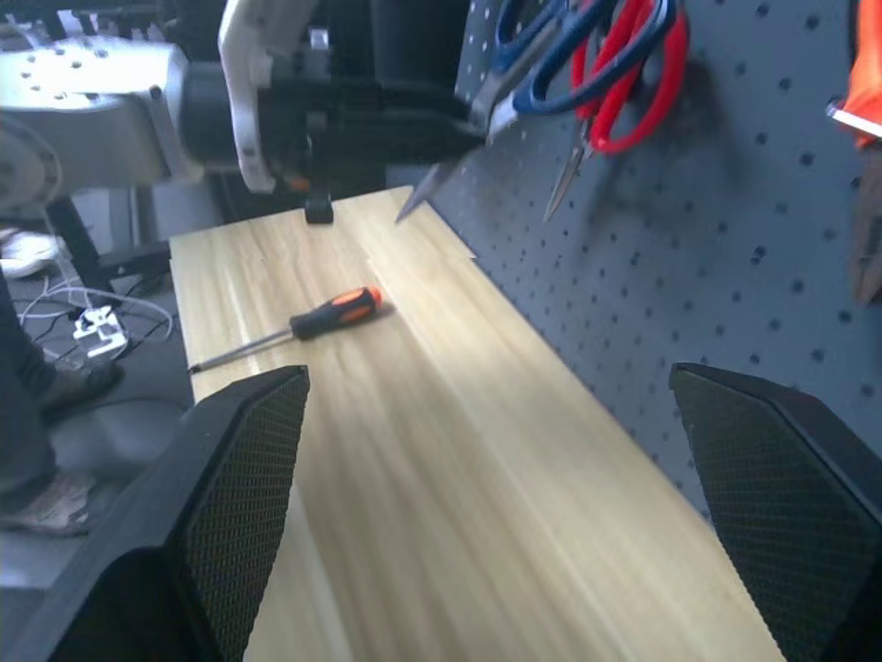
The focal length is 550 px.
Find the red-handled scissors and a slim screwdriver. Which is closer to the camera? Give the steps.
Red-handled scissors: pixel (596, 116), depth ~ 29.7 cm
Slim screwdriver: pixel (353, 306), depth ~ 48.3 cm
Depths: 29.7 < 48.3
Closer to the camera: red-handled scissors
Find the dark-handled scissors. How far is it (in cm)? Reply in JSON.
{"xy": [528, 58], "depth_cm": 25.4}
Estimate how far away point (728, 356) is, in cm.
29.0
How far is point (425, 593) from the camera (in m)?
0.316
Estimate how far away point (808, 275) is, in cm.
23.7
